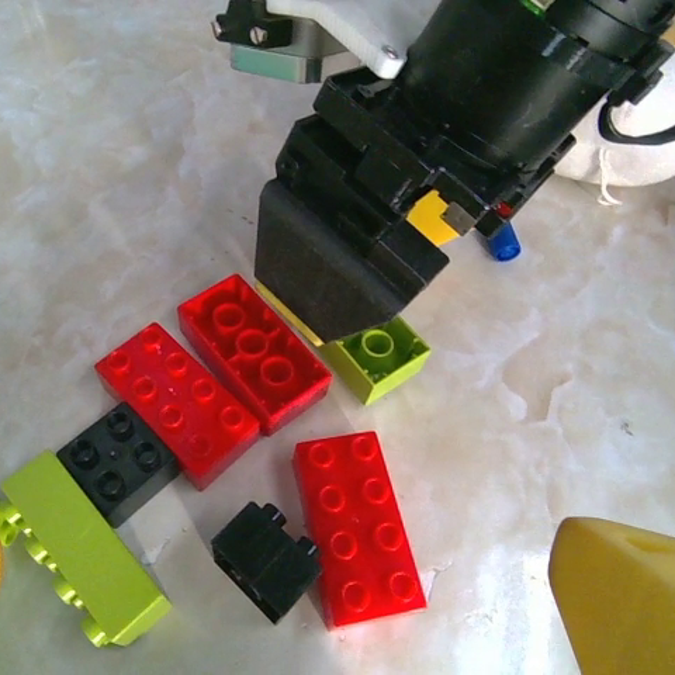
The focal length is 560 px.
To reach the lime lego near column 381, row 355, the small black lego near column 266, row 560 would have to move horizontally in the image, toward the right.
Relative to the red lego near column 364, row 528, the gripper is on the left.
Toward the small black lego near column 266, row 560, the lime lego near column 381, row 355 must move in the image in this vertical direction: down.
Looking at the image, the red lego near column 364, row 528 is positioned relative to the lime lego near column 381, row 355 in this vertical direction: down.
